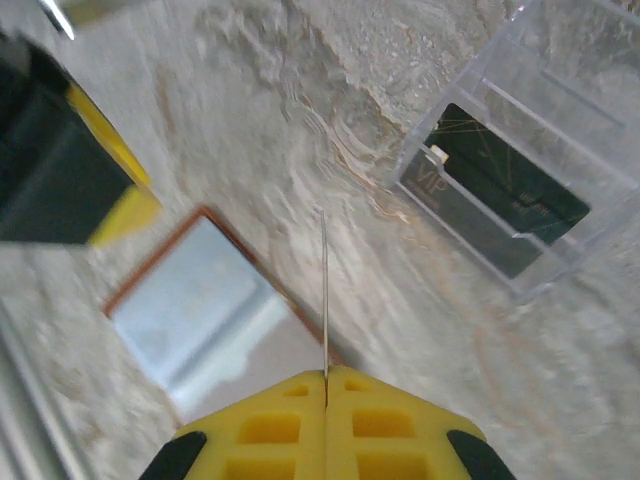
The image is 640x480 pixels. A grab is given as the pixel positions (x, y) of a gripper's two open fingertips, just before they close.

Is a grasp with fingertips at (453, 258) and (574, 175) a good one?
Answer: Yes

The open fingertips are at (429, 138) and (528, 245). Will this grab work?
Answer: No

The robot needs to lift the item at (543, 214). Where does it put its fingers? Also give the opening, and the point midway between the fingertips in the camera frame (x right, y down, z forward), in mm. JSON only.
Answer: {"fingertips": [[424, 225], [526, 144]], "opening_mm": 73, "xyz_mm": [87, -31, 219]}

